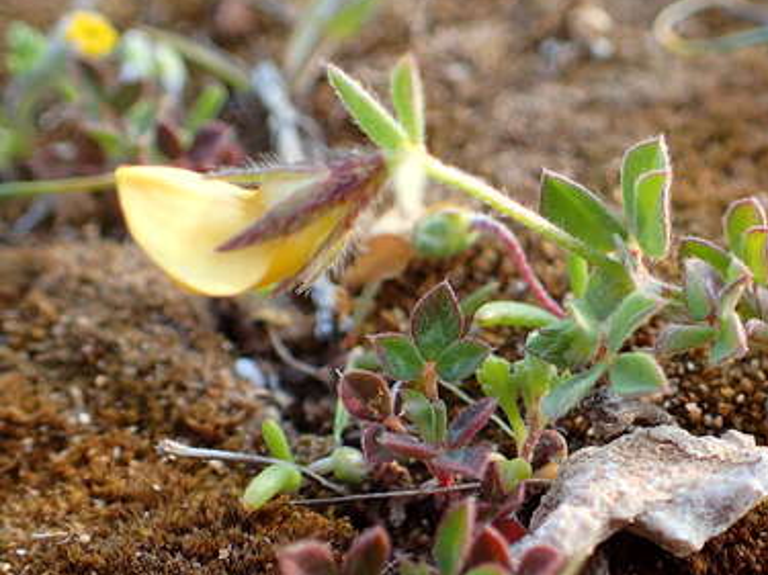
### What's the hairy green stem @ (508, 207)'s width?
0.1 centimeters

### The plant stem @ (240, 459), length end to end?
1.3 centimeters

